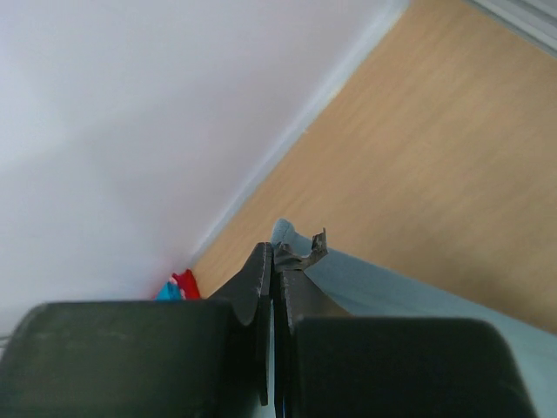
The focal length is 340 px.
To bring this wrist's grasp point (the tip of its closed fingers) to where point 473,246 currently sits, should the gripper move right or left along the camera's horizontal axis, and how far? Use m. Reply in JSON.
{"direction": "right", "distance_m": 0.282}

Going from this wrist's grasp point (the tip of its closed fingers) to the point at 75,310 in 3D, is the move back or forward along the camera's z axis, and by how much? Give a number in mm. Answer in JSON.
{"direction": "back", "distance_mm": 116}

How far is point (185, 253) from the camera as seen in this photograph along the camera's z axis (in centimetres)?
95.8

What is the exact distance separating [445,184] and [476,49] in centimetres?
20.8

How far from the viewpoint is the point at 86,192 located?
644mm

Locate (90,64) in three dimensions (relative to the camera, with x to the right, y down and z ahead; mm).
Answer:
(-267, -203, 477)

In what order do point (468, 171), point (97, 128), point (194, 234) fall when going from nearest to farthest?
point (468, 171) → point (97, 128) → point (194, 234)

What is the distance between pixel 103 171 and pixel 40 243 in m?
0.219

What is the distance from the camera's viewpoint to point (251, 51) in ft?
1.913

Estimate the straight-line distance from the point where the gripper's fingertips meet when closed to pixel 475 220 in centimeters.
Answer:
44.3

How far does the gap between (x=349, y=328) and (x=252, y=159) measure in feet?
2.552

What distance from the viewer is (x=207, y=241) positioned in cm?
89.9

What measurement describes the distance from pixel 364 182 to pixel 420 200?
10.7 centimetres

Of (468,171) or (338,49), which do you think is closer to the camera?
(468,171)

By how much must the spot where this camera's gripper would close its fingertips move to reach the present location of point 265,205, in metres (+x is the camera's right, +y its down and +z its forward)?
(-0.029, -0.026, 0.618)

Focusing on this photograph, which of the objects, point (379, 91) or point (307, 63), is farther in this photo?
point (307, 63)

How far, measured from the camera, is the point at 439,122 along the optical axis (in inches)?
21.09

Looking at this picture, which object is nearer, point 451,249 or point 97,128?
point 451,249

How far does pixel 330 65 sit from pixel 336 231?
1.079 feet

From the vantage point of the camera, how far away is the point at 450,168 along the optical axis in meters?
0.517

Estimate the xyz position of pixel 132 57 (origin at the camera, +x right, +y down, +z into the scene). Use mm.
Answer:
(-216, -222, 497)

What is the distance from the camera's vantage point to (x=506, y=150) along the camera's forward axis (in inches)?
18.53

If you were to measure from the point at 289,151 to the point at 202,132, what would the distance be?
7.40 inches

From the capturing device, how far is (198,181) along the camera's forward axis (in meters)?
0.772

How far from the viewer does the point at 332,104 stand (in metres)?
0.673

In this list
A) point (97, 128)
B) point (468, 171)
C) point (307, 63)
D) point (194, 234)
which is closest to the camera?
point (468, 171)

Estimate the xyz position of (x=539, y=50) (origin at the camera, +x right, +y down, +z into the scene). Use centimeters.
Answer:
(35.2, -21.5, 45.8)
